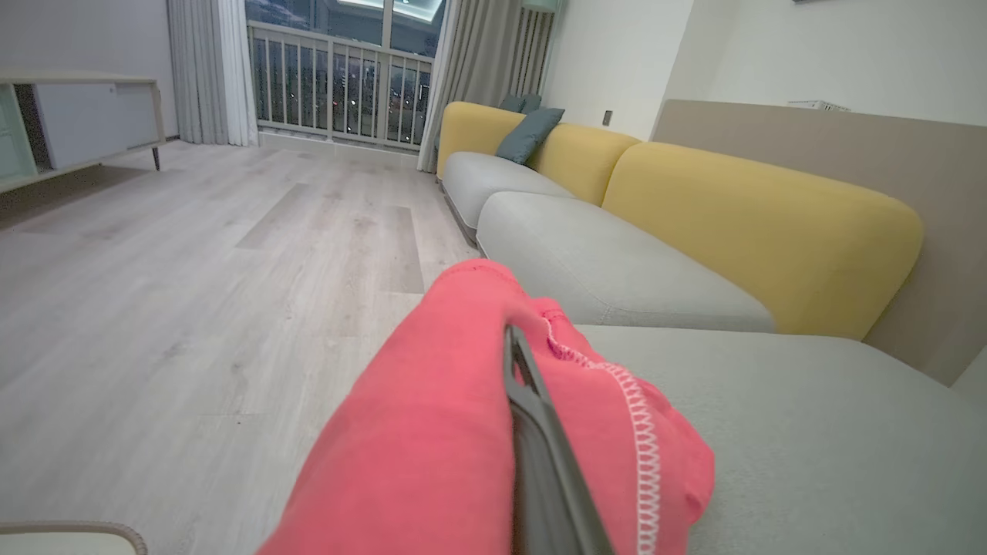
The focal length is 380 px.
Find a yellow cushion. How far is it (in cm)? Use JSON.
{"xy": [806, 237], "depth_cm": 99.4}
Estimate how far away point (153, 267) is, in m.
1.31
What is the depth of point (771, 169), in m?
1.19
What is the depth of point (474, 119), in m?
2.95
